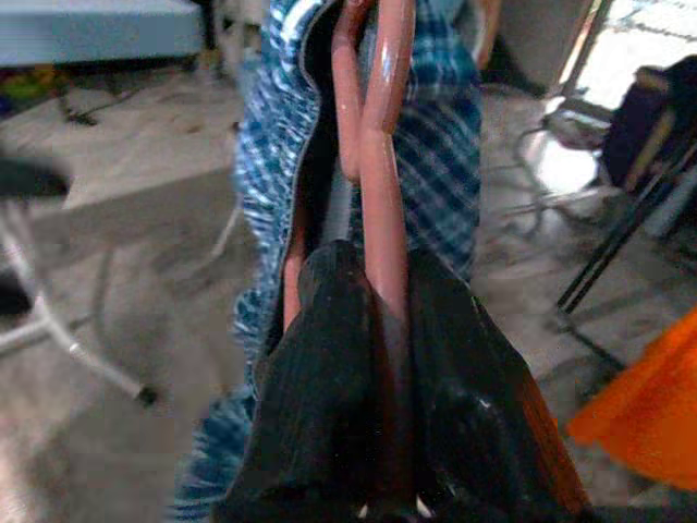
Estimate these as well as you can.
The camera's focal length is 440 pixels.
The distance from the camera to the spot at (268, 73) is 5.7 in.
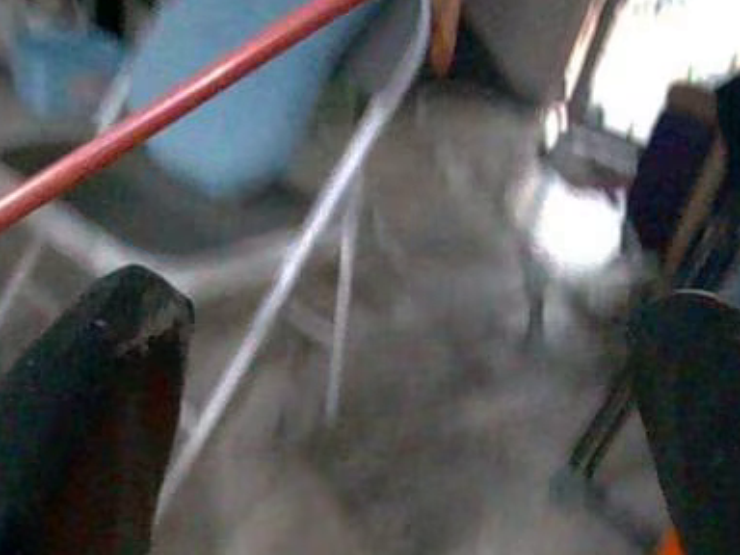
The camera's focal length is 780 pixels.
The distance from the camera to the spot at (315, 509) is 41.1 in.
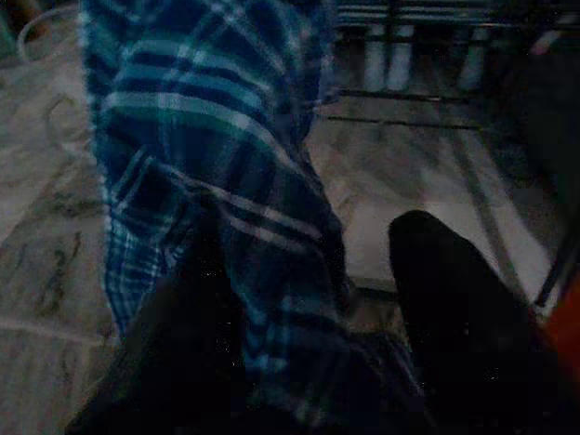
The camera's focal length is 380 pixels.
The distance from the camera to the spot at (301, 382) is 2.2 in.
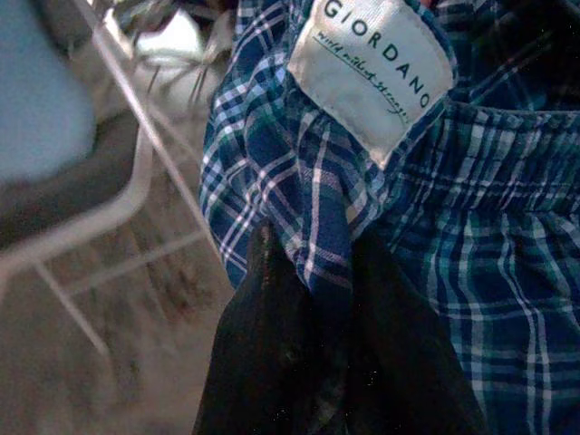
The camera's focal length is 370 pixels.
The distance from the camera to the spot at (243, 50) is 5.8 in.
